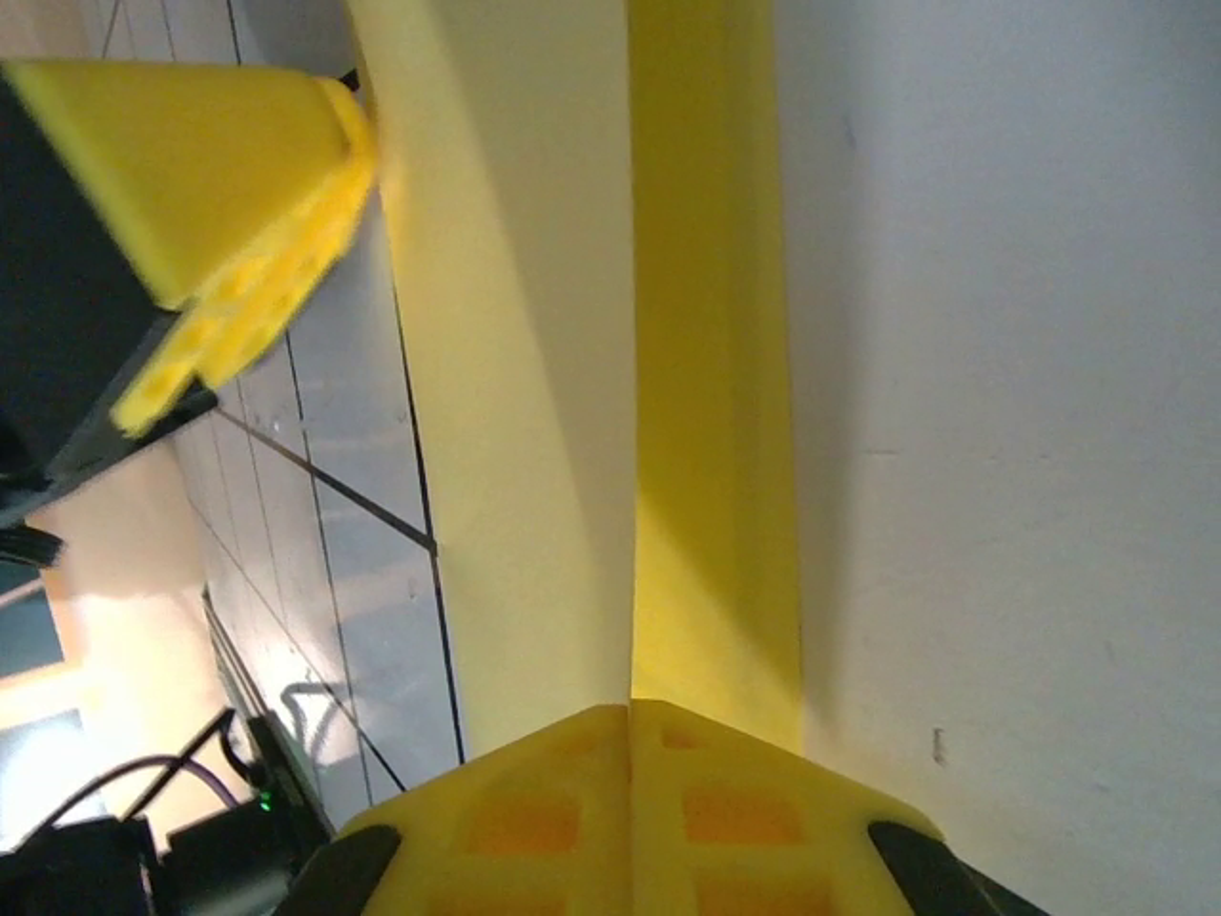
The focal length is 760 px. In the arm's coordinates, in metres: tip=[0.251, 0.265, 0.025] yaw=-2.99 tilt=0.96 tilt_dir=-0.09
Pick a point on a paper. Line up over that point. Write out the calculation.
Paper: at (535, 382)
Spot straight below the gripper: (708, 706)
Offset right in the picture ≈ -0.038 m
Offset up in the picture ≈ 0.039 m
Picture right, in the arm's axes = (cos(yaw), sin(yaw)) = (cos(-2.99), sin(-2.99)) = (-0.989, -0.151)
Picture up, in the arm's axes = (-sin(yaw), cos(yaw)) = (0.151, -0.989)
Move = offset right × picture right + offset up × picture up = -0.038 × (-0.989, -0.151) + 0.039 × (0.151, -0.989) = (0.043, -0.033) m
Goal = tip + move = (0.251, 0.265) + (0.043, -0.033) = (0.294, 0.232) m
Length of the move = √(0.043² + (-0.033)²) = 0.054 m
Lined up before the move (within 0.02 m)? 0.054 ≥ 0.02, so no
